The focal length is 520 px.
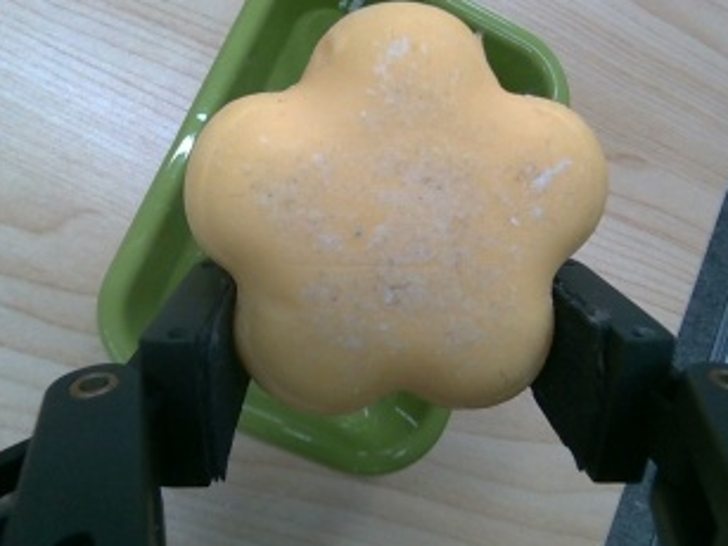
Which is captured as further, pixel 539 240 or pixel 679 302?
pixel 679 302

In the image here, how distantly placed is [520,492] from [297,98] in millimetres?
151

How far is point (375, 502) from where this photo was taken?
6.41 inches

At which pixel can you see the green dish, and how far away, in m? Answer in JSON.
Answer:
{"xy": [148, 262], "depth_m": 0.120}

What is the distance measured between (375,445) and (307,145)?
0.274 feet

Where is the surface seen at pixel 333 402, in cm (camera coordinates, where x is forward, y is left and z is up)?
(7.8, 0.5, -2.0)

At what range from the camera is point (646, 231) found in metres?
0.186

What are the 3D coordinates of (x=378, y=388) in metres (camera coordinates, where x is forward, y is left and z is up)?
(0.078, -0.002, -0.017)

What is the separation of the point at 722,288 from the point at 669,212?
3.034 ft

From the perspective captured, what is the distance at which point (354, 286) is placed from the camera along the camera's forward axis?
75mm

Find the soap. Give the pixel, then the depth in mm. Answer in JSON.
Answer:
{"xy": [392, 202], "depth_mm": 74}

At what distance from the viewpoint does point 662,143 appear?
0.619 ft

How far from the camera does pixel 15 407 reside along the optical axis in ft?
0.481

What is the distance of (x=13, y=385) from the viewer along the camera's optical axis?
5.78 inches

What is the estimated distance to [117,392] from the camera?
6.5cm

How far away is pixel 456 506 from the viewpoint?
167 millimetres

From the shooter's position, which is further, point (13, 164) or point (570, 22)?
point (570, 22)

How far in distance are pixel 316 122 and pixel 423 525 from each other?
140mm

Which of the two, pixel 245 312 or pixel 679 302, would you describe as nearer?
pixel 245 312
